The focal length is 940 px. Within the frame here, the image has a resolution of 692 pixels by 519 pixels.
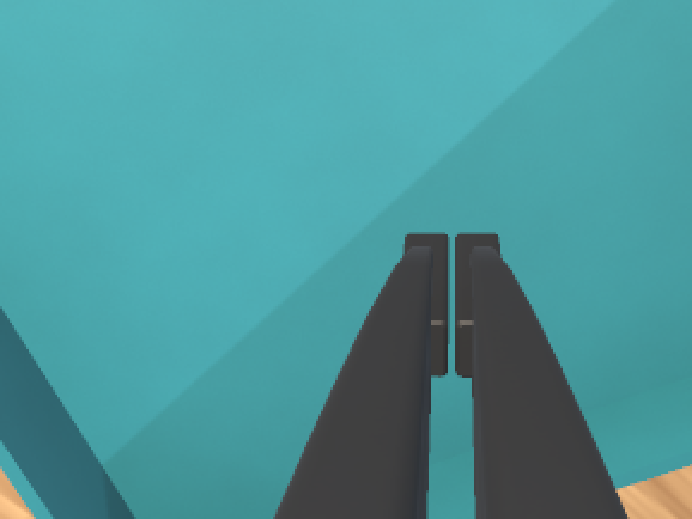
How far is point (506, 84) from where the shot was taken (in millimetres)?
218

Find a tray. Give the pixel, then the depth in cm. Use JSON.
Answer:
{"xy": [374, 17], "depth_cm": 21.3}

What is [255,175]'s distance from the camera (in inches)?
9.18

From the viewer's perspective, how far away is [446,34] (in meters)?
0.214

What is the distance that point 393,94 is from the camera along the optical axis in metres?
0.221

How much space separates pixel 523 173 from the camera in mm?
228

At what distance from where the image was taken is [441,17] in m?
0.212

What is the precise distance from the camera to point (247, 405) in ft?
0.865
